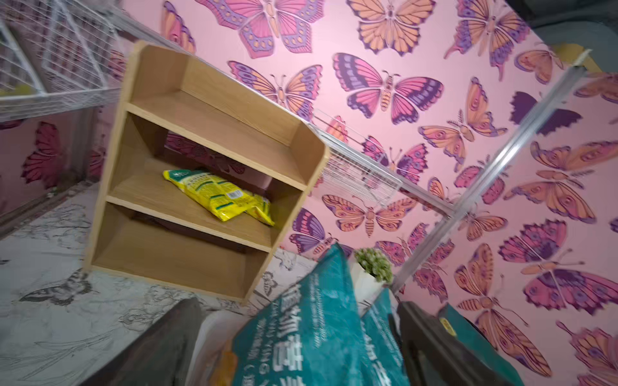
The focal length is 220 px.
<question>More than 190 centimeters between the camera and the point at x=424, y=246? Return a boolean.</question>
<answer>False</answer>
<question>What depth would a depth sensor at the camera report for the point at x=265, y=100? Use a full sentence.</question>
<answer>The point at x=265, y=100 is at a depth of 56.5 centimeters.</answer>
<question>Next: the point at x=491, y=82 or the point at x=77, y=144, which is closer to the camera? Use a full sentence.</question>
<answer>Comparing the point at x=491, y=82 and the point at x=77, y=144, the smaller distance from the camera belongs to the point at x=77, y=144.</answer>
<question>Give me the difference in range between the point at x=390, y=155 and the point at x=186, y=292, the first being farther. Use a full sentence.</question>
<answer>Along the optical axis, the point at x=390, y=155 is offset behind the point at x=186, y=292 by 27.6 centimeters.</answer>
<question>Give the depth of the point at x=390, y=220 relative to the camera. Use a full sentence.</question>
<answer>Measured from the camera, the point at x=390, y=220 is 85.6 centimeters away.</answer>
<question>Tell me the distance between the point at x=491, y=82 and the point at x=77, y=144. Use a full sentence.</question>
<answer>The distance of the point at x=491, y=82 from the point at x=77, y=144 is about 124.1 centimeters.</answer>
